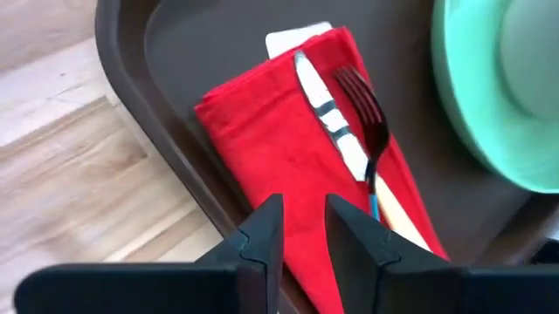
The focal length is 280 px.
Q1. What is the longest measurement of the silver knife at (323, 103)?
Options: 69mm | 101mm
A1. 101mm

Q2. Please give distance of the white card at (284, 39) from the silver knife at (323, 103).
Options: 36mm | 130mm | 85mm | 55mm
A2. 55mm

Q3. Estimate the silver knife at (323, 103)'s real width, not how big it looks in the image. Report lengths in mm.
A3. 16mm

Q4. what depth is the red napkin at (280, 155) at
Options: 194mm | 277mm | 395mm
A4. 194mm

